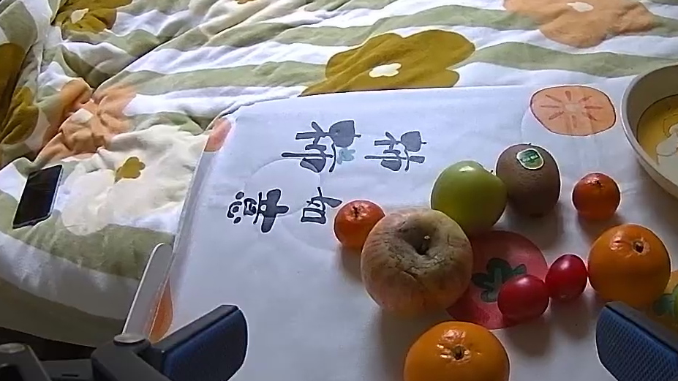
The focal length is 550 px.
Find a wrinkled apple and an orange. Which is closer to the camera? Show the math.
Wrinkled apple: at (417, 262), depth ≈ 32.6 cm
Orange: at (457, 371), depth ≈ 28.5 cm
Comparison: 28.5 < 32.6
Closer to the camera: orange
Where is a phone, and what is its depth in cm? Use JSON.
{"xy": [38, 196], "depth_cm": 75.3}
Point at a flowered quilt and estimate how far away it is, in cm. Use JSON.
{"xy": [358, 8], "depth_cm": 107.4}
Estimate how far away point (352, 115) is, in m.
0.52
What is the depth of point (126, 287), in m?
0.66
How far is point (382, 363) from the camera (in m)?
0.34
